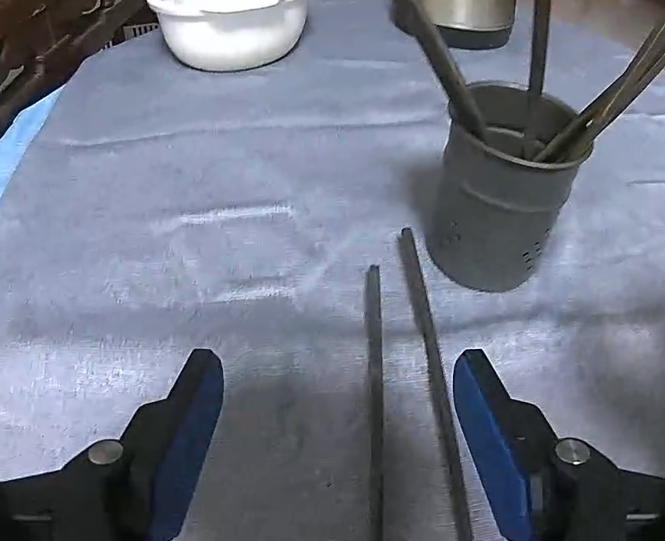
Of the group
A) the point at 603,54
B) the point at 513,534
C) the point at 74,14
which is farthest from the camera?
the point at 603,54

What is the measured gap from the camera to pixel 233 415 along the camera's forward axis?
0.228m

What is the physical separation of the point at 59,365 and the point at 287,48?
38.4 centimetres

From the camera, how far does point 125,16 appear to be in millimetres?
599

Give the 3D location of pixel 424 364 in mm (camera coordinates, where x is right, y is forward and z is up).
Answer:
(48, 247, -50)

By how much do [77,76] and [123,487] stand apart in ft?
1.700

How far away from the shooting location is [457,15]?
1.566 feet

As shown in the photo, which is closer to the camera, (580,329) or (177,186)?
(580,329)

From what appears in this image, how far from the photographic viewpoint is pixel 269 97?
420 mm

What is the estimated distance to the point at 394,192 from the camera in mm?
336

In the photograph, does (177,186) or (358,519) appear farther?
(177,186)

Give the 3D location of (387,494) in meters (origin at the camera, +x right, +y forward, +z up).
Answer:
(0.025, 0.204, -0.104)

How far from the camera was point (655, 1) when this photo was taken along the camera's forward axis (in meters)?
2.983

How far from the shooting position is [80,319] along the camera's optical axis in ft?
0.852

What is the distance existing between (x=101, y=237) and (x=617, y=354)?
1.118 feet

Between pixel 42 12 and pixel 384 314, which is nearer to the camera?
pixel 384 314

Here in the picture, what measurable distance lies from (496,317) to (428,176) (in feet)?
0.422

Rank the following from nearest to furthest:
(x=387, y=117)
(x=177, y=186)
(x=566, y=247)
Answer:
(x=566, y=247), (x=177, y=186), (x=387, y=117)

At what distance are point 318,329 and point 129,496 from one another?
19.4 centimetres

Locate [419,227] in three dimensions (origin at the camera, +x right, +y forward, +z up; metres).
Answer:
(0.057, 0.314, 0.028)

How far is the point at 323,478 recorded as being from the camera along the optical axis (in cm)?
20.9

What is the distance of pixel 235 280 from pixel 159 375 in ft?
0.242

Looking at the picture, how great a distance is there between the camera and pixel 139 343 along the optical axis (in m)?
0.252
